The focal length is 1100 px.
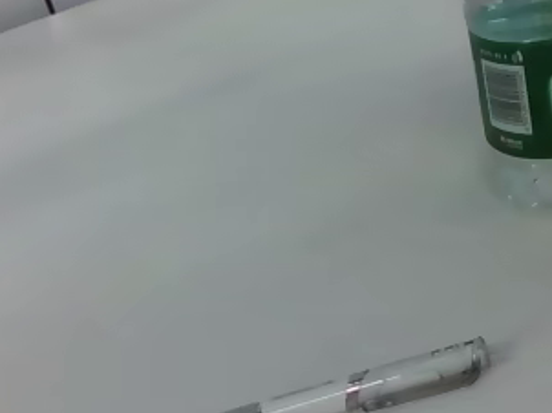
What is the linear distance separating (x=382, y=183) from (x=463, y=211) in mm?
50

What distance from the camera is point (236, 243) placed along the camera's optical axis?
1.649 feet

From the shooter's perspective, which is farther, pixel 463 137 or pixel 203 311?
pixel 463 137

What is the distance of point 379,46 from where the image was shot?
2.140 ft

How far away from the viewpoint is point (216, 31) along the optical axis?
73.3 cm

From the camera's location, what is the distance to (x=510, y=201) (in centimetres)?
47.9

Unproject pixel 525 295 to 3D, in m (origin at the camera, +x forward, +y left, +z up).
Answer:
(0.422, -0.096, -0.034)

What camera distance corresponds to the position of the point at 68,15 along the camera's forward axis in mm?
830

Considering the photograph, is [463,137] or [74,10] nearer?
[463,137]

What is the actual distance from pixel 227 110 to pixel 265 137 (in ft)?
0.161

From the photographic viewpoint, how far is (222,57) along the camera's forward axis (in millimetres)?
694

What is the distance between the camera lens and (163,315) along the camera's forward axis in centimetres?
46.9

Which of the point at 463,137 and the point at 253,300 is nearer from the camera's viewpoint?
the point at 253,300

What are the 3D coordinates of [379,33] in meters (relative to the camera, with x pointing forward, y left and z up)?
(0.668, -0.063, 0.105)

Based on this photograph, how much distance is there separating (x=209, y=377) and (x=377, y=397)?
72 millimetres

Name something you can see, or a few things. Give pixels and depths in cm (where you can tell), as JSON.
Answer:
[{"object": "water bottle", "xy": [543, 30]}, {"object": "silver pen", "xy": [306, 402], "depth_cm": 39.1}]

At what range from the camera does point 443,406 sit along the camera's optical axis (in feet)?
1.251

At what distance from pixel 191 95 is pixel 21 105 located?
119mm
